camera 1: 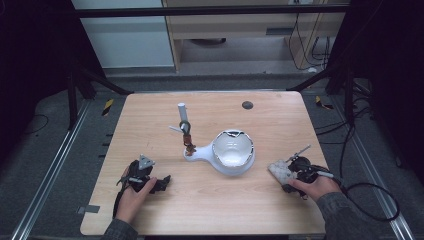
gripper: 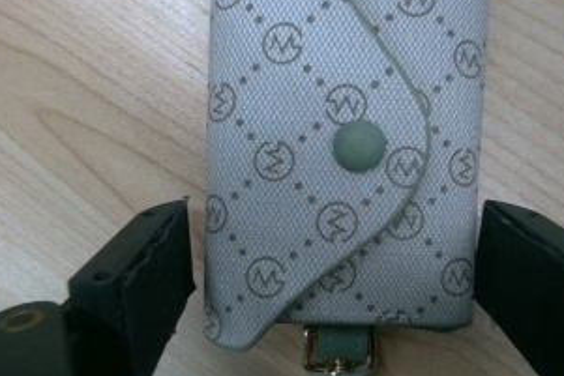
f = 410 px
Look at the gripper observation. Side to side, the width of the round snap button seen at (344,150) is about 1.0 centimetres.
